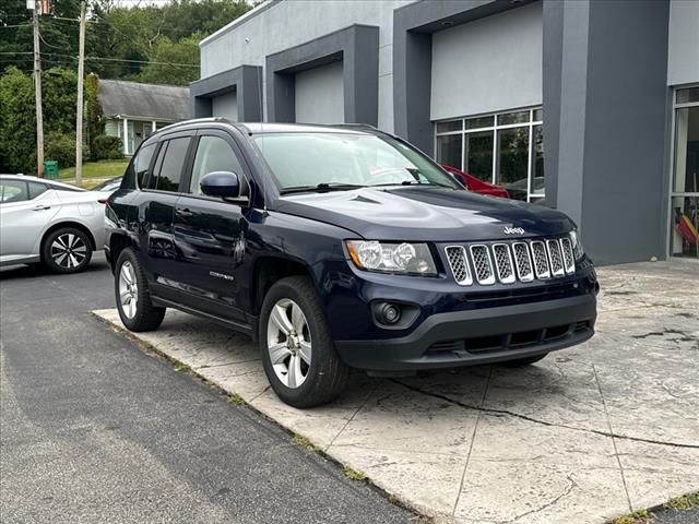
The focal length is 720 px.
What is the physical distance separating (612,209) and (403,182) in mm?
6808

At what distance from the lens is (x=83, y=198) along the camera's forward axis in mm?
11750

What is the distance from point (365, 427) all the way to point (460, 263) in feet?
3.62

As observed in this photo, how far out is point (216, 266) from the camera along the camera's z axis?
204 inches

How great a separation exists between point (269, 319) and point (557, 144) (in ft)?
27.2

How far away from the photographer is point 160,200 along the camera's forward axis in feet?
20.0

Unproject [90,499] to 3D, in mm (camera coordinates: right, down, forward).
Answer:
(-1229, 1126, 3424)

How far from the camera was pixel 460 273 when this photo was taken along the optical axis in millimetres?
4008

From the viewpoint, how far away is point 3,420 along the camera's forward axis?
459cm

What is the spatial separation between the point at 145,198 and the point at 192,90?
72.2 ft

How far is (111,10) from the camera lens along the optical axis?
3088 inches

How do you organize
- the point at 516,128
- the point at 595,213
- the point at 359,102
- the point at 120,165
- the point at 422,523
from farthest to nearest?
1. the point at 120,165
2. the point at 359,102
3. the point at 516,128
4. the point at 595,213
5. the point at 422,523

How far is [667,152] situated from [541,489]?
955 cm

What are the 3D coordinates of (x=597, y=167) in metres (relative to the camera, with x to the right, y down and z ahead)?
(3.74, -1.42, 10.86)

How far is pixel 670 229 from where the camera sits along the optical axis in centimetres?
1166

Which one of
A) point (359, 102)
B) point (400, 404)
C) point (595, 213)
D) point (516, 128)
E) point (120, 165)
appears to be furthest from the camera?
point (120, 165)

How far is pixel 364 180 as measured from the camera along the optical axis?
5.18 metres

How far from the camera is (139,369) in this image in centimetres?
574

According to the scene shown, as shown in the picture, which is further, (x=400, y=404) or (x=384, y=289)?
(x=400, y=404)

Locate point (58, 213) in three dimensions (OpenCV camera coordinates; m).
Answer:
(-4.59, -0.77, 11.40)

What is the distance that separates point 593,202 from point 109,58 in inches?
2919

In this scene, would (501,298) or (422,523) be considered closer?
(422,523)
